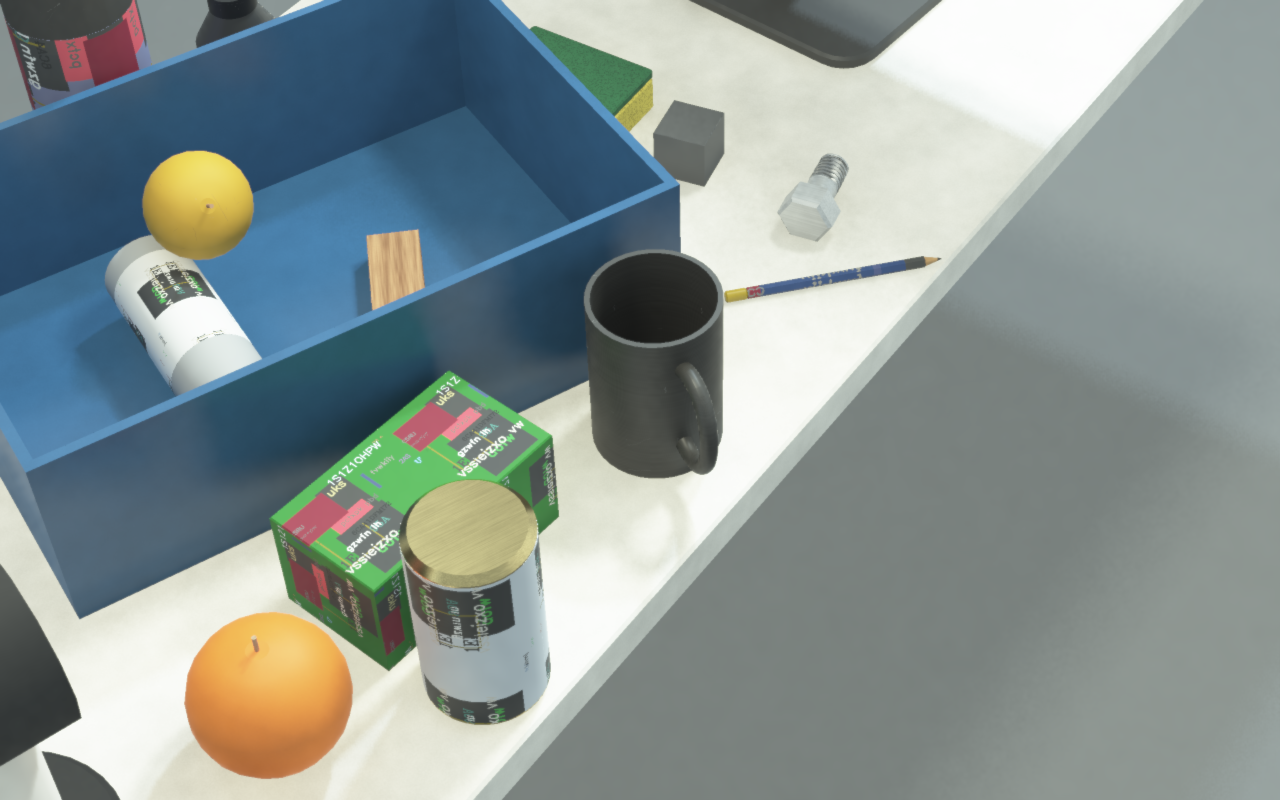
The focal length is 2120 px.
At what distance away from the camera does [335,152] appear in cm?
136.3

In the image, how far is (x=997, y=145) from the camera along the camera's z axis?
136.5 centimetres

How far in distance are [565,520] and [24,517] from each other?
0.972 feet

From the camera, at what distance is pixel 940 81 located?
55.49 inches

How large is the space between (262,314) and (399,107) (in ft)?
0.596

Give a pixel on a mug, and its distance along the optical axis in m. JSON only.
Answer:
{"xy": [656, 381], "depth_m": 1.124}

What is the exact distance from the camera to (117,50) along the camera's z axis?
1242 millimetres

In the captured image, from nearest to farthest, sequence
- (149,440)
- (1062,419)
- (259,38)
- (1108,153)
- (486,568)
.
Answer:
(486,568) < (149,440) < (259,38) < (1062,419) < (1108,153)

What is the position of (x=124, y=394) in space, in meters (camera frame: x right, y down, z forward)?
(-0.299, -0.003, 1.232)

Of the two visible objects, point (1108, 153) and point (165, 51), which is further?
point (165, 51)

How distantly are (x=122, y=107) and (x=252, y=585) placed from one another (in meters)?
0.309

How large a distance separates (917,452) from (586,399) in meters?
1.076

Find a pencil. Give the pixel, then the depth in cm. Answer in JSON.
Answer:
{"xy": [828, 278], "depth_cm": 127.8}

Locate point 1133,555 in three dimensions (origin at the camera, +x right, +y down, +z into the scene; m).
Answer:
(0.499, 0.157, 2.148)

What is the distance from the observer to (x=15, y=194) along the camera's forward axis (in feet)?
4.094

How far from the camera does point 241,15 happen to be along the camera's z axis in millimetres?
1294

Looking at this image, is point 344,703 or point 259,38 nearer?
point 344,703

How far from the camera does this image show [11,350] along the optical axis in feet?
4.128

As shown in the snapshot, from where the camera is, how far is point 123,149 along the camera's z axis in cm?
127.0
